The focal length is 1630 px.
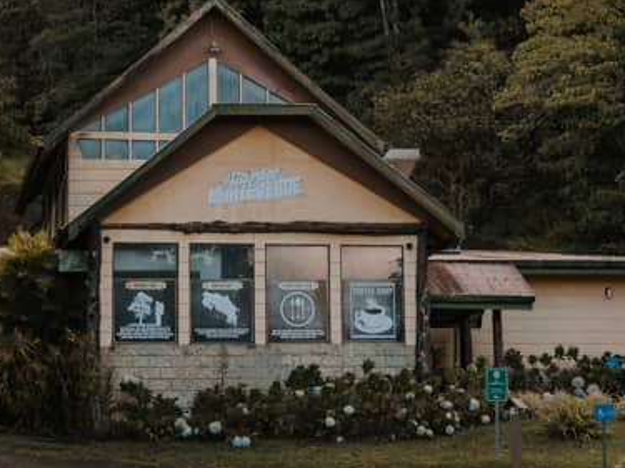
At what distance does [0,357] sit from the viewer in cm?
2617

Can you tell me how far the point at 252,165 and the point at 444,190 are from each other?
24.6m

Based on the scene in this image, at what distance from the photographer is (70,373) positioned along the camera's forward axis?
2548 cm

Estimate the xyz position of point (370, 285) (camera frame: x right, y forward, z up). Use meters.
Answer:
(0.92, 25.92, -0.81)

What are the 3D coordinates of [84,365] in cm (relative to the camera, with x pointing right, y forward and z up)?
(-356, 2538, -205)

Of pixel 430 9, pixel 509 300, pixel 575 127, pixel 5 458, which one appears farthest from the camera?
pixel 430 9

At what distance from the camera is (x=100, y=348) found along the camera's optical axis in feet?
82.8

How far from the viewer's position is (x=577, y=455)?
23.5m

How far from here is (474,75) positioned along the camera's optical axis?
49.9m

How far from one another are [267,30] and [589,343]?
28766 mm

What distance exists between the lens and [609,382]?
31.2m

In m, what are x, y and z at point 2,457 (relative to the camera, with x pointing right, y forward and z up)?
(-4.34, 22.81, -3.12)

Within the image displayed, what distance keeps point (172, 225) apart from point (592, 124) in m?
22.8

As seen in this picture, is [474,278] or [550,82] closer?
[474,278]

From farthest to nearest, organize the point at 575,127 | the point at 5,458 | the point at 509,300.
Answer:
the point at 575,127 → the point at 509,300 → the point at 5,458

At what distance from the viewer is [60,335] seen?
87.8 feet

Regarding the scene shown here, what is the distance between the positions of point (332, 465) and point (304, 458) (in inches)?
22.5

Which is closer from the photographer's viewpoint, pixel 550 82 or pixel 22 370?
pixel 22 370

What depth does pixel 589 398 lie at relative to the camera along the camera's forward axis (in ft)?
87.1

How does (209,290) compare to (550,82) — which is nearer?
(209,290)

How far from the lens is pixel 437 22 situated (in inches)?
2307

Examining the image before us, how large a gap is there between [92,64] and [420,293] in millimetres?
36500

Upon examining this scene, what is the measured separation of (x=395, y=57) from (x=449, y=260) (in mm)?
25357
